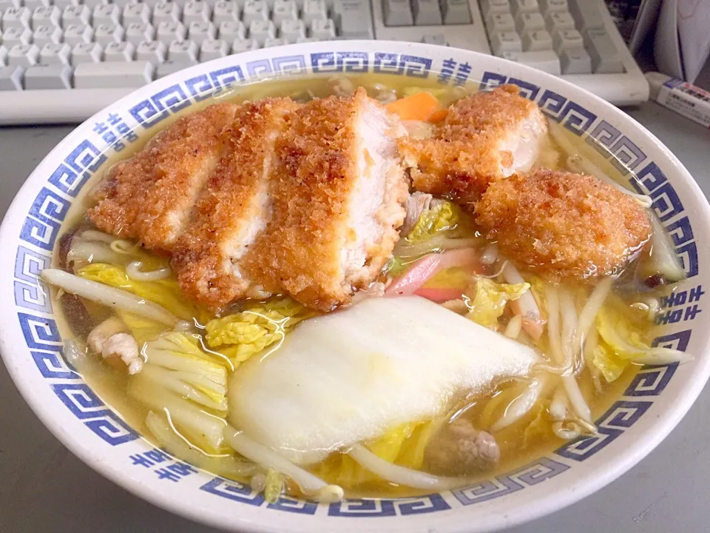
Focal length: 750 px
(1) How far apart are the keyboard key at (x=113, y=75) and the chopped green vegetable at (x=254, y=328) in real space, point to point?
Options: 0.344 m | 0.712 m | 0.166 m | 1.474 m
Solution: 0.166 m
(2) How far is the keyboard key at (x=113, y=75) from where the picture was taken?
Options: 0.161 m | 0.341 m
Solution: 0.341 m
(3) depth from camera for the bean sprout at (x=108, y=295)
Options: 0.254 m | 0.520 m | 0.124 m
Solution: 0.254 m
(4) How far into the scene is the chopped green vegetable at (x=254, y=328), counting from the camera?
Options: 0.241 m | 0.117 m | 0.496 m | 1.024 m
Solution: 0.241 m
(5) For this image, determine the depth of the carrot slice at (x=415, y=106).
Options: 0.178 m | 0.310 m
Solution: 0.310 m
